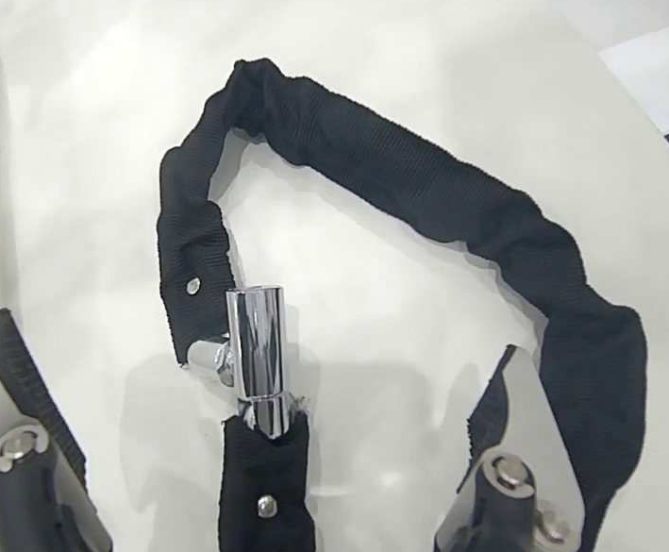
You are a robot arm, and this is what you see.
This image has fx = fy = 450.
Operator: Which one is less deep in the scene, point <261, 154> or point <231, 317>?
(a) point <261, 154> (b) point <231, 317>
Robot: (b)
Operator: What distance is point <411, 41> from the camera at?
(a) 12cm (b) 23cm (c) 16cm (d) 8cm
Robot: (b)
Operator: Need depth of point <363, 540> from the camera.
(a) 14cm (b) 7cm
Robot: (a)
